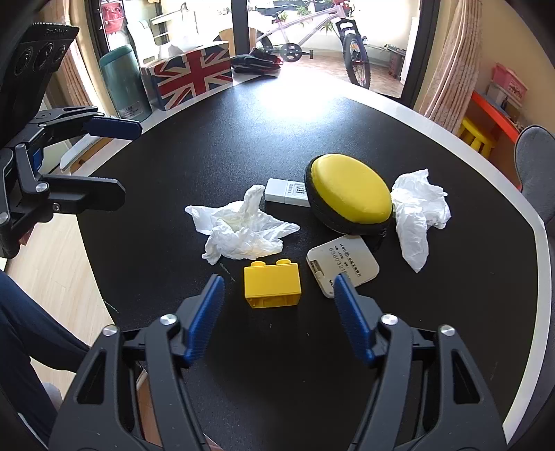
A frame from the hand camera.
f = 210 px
range to the surface at x=339, y=251: 0.149 m
the surface at x=174, y=147 depth estimate: 0.240 m
depth of the surface at x=191, y=113: 0.293 m
lens-to-surface at x=436, y=209 distance: 0.142 m
the surface at x=381, y=63 camera depth: 1.742 m
